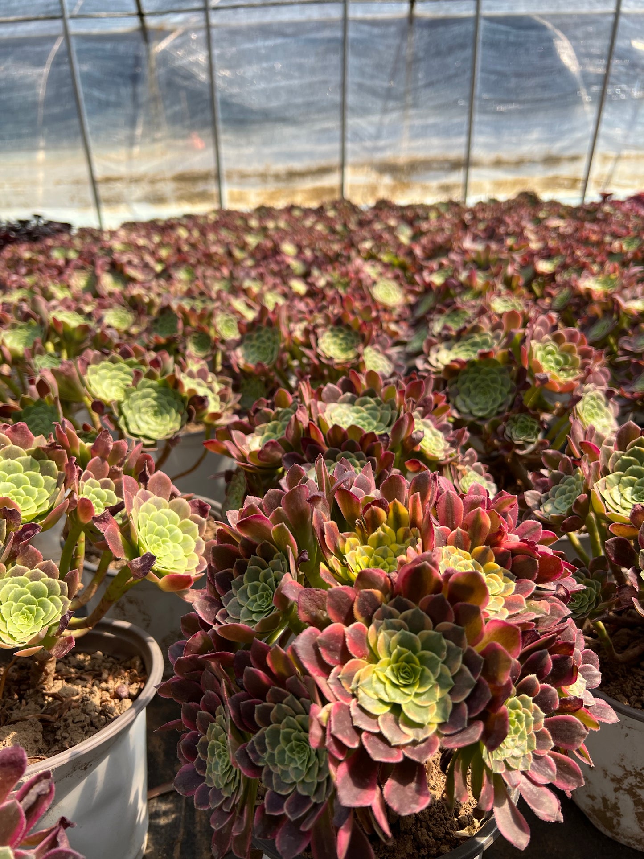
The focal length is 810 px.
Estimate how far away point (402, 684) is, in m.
0.365
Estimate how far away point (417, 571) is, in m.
0.373
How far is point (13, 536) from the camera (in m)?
0.466
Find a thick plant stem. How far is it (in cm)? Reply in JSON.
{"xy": [107, 599], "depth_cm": 52.3}
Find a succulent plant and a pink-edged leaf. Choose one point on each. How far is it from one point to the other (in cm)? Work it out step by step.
Succulent plant: pixel (166, 532), depth ~ 50.6 cm
Pink-edged leaf: pixel (509, 817), depth ~ 37.8 cm
Difference across the image ~ 22.0 cm
Depth difference = 50.6 - 37.8 = 12.8 cm
Total distance = sqrt(difference across the image**2 + depth difference**2) = sqrt(22.0**2 + 12.8**2) = 25.5 cm
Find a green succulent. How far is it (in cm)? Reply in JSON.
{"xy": [407, 671], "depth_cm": 36.9}
